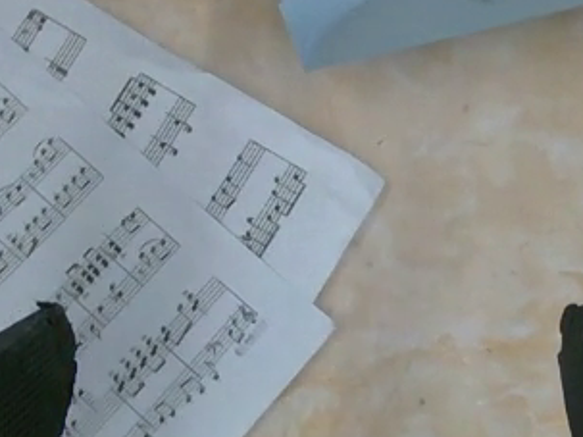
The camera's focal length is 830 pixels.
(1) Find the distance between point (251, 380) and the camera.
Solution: 0.310 metres
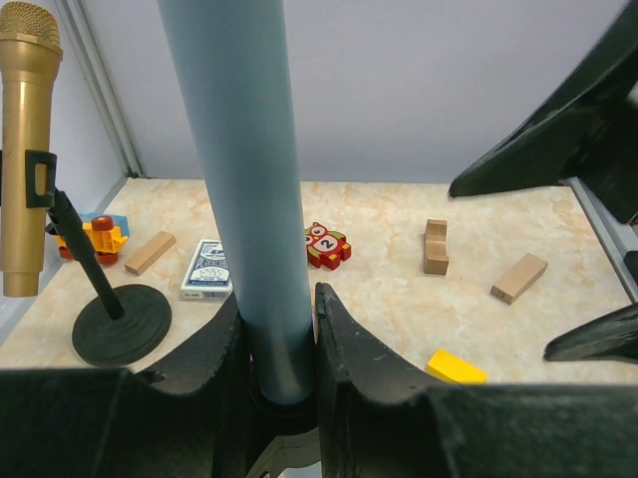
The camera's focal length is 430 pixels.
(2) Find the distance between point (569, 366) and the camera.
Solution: 0.434 metres
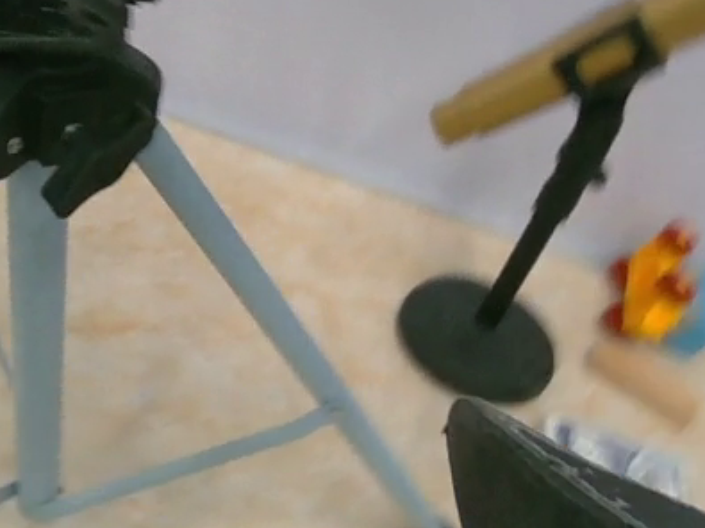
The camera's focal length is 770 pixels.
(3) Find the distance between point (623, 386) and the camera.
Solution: 0.566 metres
